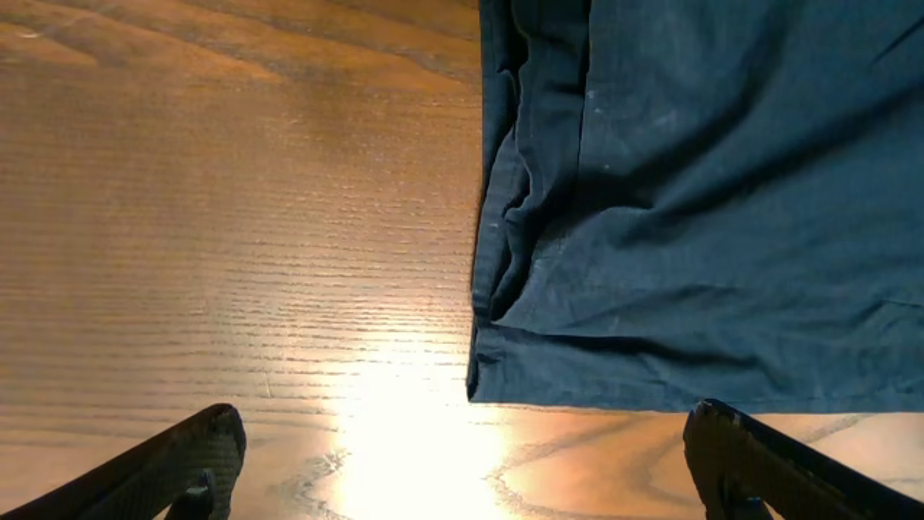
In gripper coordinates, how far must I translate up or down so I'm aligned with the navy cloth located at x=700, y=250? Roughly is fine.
Down: 4 centimetres
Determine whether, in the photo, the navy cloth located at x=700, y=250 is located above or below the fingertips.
Above
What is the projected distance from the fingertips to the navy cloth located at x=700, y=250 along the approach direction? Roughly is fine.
17 centimetres
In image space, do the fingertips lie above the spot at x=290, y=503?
Yes
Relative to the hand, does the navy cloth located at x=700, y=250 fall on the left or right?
Right
